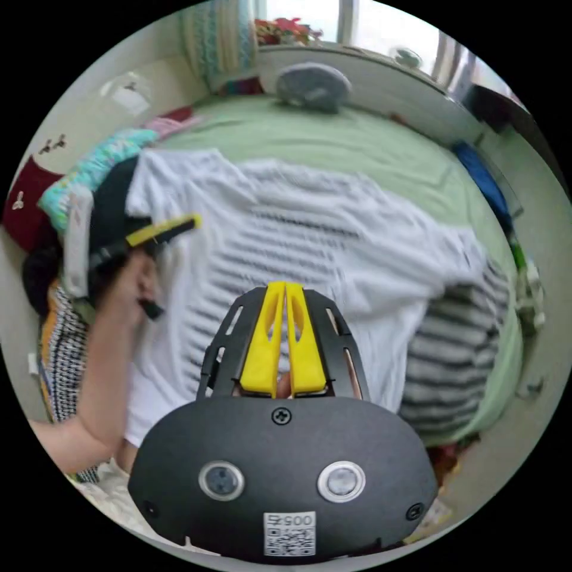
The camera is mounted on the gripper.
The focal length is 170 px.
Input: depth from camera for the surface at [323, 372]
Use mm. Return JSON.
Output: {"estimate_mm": 64}
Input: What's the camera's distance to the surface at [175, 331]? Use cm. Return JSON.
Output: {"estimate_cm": 24.2}
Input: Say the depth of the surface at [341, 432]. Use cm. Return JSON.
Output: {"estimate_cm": 3.9}
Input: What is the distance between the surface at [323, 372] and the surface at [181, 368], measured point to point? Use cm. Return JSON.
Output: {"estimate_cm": 27.3}
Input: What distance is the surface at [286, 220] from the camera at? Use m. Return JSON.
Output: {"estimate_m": 0.306}
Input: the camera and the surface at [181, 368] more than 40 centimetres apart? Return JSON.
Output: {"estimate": false}
